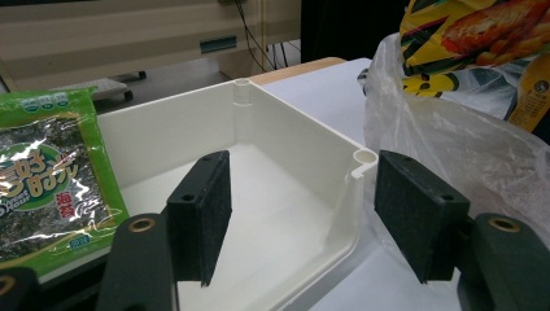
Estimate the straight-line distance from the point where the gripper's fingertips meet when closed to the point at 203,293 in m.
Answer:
0.144

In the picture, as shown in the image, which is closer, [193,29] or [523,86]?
[523,86]

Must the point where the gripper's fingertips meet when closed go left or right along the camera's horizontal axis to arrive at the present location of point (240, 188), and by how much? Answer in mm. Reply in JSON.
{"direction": "left", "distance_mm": 46}

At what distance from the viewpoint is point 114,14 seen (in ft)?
3.833

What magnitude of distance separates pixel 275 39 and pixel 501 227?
1.764 m

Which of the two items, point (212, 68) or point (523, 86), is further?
point (212, 68)

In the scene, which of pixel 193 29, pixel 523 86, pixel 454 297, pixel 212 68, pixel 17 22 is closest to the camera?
pixel 454 297

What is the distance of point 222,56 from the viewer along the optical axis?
202.9 cm

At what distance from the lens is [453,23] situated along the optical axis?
0.690 ft

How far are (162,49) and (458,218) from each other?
1519 millimetres

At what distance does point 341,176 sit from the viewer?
0.786 feet

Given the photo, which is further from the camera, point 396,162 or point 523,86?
point 523,86

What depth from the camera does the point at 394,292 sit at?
0.208 m

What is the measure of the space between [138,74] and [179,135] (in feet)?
6.733

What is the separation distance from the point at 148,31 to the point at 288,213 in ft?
4.356

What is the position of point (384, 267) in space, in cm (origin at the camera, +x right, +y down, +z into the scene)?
(8.7, 9.0, 22.3)

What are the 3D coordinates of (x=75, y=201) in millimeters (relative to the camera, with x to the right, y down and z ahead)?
(-152, 35, 212)

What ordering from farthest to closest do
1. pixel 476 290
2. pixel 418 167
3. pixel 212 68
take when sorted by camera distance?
pixel 212 68 → pixel 418 167 → pixel 476 290

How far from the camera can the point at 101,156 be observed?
0.225m

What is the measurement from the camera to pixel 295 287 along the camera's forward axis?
0.596ft

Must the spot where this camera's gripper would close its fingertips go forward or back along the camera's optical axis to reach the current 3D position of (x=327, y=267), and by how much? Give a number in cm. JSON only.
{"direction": "forward", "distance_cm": 8.0}

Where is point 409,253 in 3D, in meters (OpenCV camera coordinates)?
(0.039, 0.029, 0.082)

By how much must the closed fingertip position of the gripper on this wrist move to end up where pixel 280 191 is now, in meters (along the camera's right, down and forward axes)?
(-0.004, 0.029, 0.175)

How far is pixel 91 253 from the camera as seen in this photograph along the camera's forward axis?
0.689 ft

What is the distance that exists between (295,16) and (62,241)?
1.725 meters

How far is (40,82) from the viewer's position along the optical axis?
1.141 metres

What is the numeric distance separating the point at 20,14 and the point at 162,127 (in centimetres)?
117.5
